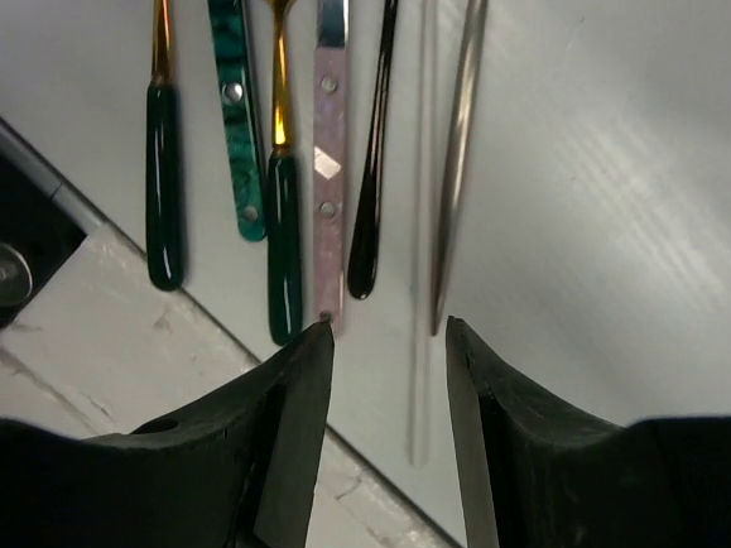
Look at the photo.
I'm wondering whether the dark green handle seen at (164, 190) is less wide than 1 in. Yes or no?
Yes
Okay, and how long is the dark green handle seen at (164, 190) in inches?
Roughly 3.2 in
